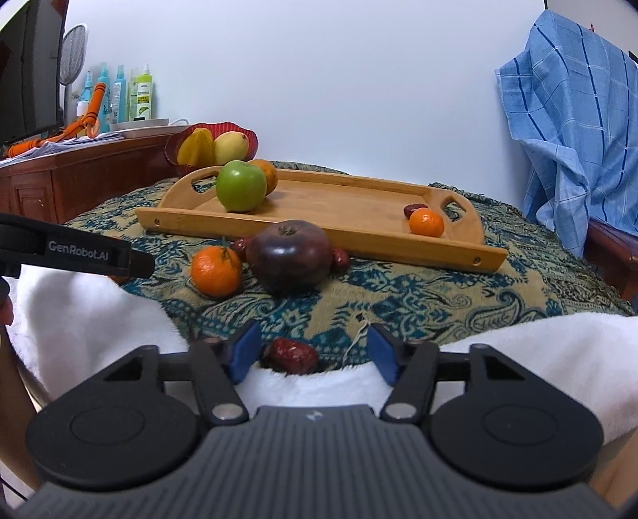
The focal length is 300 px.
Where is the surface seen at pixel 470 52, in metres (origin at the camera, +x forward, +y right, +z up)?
(0.606, 0.433, 0.570)

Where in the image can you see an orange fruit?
[266, 174]

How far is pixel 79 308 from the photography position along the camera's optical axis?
0.164 meters

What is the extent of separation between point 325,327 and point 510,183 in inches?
32.59

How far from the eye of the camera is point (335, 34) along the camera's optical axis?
0.660m

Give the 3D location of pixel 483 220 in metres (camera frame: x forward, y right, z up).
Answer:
(0.421, 0.268, 0.056)

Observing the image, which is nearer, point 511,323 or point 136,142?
point 511,323

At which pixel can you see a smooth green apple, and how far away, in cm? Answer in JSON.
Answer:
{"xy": [241, 186], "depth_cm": 31.1}

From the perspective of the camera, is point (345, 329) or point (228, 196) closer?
point (345, 329)

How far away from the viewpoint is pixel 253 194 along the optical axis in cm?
32.0

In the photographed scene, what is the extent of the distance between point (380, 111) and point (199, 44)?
614 millimetres

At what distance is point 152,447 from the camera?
0.041 m

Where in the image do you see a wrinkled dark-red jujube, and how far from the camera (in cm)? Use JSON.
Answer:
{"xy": [294, 354], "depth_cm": 15.8}

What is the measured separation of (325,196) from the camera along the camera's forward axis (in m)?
0.425

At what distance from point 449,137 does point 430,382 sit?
821 mm

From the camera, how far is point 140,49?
0.735 m

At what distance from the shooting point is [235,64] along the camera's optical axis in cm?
73.5

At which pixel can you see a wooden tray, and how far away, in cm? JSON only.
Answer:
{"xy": [359, 240], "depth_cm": 26.1}

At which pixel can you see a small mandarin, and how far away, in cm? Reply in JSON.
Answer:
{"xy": [426, 222], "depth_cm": 28.1}

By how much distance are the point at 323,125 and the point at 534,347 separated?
0.763 m

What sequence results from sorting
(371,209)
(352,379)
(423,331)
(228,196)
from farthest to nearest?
1. (371,209)
2. (228,196)
3. (423,331)
4. (352,379)

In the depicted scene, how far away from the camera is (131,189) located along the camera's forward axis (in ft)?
1.875
